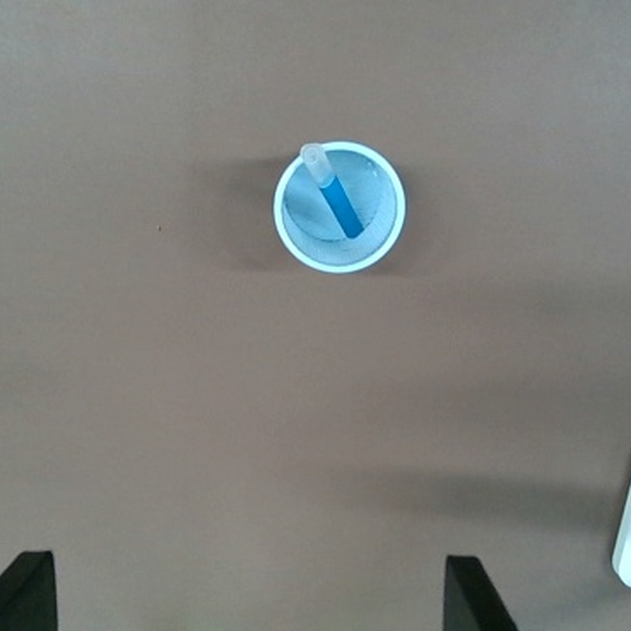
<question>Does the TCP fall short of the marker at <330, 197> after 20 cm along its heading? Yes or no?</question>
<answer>Yes</answer>
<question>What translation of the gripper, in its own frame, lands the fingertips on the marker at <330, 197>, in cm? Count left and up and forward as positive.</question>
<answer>[-3.6, 11.8, 32.7]</answer>
